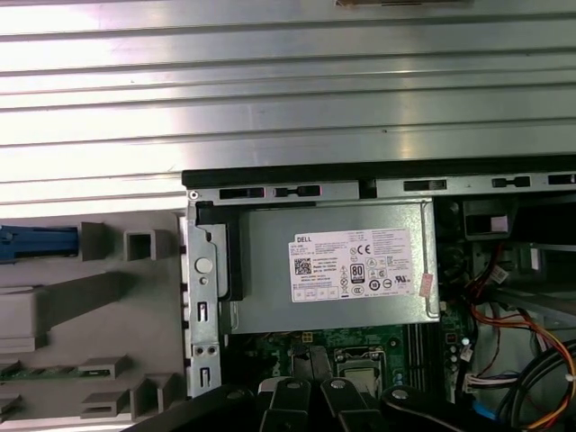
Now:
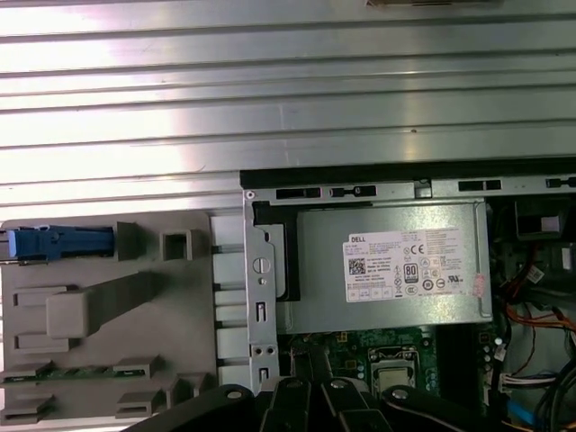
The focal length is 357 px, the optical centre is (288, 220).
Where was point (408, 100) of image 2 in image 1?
[375, 100]
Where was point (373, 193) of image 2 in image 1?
[317, 193]
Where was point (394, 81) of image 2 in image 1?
[363, 81]
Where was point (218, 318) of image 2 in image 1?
[185, 318]
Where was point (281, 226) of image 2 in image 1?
[223, 226]
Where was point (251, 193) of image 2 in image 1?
[195, 194]
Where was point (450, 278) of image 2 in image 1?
[397, 278]
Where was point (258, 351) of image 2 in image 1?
[200, 351]
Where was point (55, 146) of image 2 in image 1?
[23, 146]
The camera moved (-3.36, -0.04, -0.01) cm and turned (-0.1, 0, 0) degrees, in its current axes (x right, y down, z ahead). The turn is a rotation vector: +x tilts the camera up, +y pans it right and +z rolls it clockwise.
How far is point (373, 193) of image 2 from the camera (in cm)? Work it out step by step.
Same point in image 1: (317, 193)
Lens distortion: small
Corrected for the turn = (317, 193) rotated by (0.1, 0, 0) degrees = (317, 192)
Shift in x = 317 - 373 = -56 px
Pixels from centre = 317 - 288 = 29 px
Depth = (focal length · move right - pixels from centre · move ahead) / shift = (357 · (-3.36) - 29 · (-0.01)) / (-56) = (-1199.52 - (-0.29)) / (-56) = -1199.23 / (-56) = 21.4 cm
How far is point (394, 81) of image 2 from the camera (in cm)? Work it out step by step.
Same point in image 1: (363, 81)
Lens distortion: small
Corrected for the turn = (363, 81) rotated by (0.1, 0, 0) degrees = (363, 80)
Shift in x = 363 - 394 = -31 px
Pixels from centre = 363 - 288 = 75 px
Depth = (focal length · move right - pixels from centre · move ahead) / shift = (357 · (-3.36) - 75 · (-0.01)) / (-31) = (-1199.52 - (-0.75)) / (-31) = -1198.77 / (-31) = 38.7 cm
